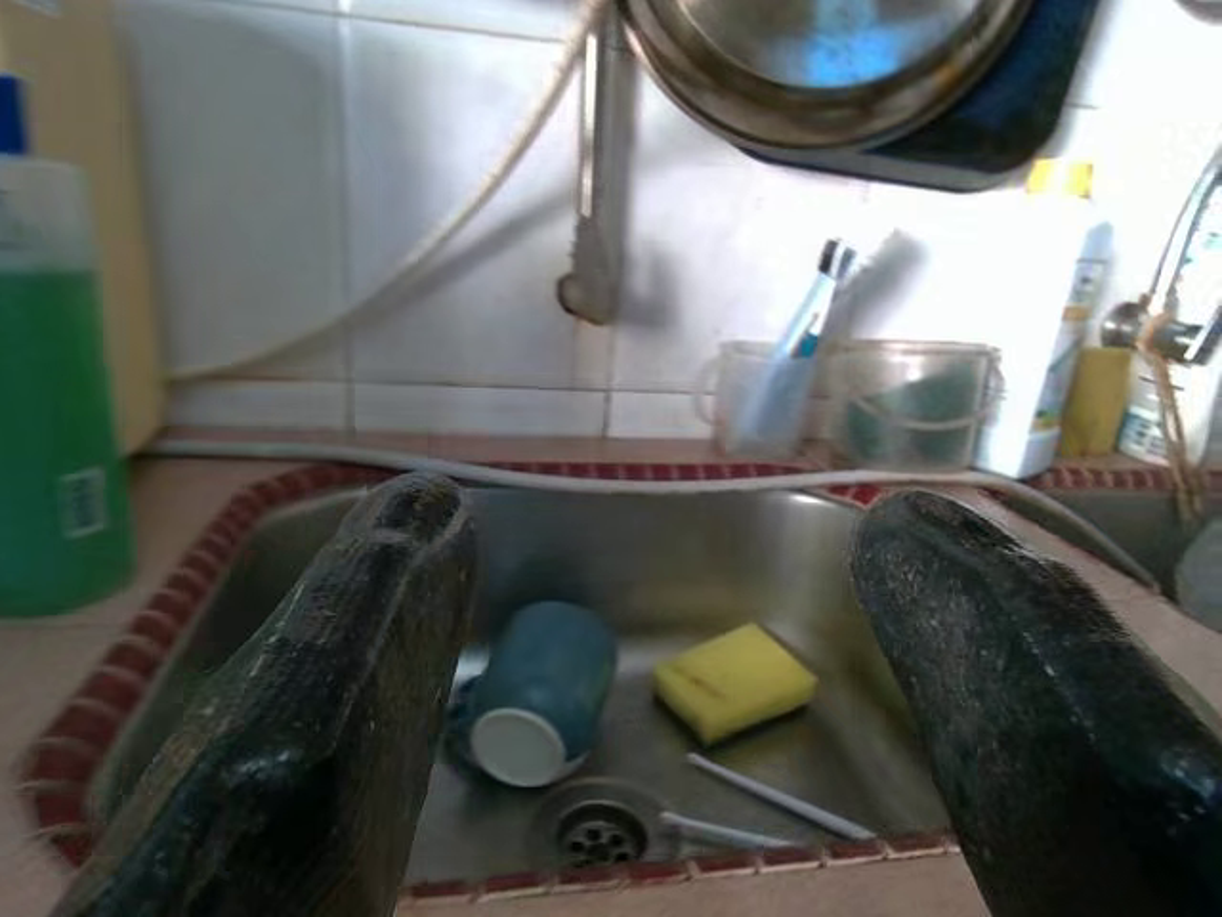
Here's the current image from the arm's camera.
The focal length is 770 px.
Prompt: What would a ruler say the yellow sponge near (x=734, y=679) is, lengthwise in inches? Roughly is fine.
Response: 4

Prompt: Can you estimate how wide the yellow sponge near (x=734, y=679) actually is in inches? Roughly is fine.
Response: 3

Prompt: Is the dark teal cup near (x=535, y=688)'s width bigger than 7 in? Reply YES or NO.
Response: NO

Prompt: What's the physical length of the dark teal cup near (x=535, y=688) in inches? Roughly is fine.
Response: 5

